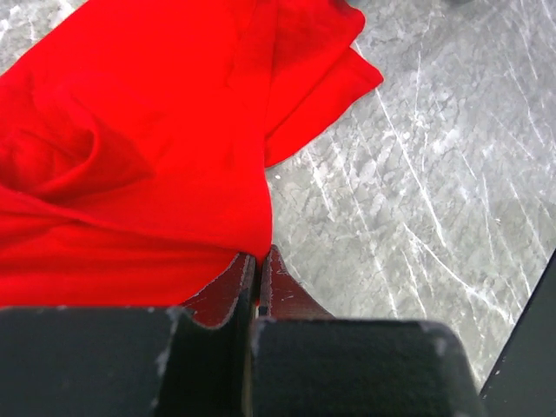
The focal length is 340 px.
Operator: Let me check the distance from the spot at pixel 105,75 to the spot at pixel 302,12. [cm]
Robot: 20.0 cm.
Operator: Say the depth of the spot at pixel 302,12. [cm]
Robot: 33.2 cm.
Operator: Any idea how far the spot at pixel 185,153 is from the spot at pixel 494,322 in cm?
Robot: 31.6 cm.
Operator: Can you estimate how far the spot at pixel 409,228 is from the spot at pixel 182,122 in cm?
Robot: 21.8 cm.
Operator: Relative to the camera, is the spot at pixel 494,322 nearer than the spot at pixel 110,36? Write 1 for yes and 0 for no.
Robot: 0
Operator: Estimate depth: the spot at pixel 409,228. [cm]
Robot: 31.3 cm.
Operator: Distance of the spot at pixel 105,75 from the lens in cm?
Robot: 24.1 cm.
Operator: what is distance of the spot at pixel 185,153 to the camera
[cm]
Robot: 24.6 cm.
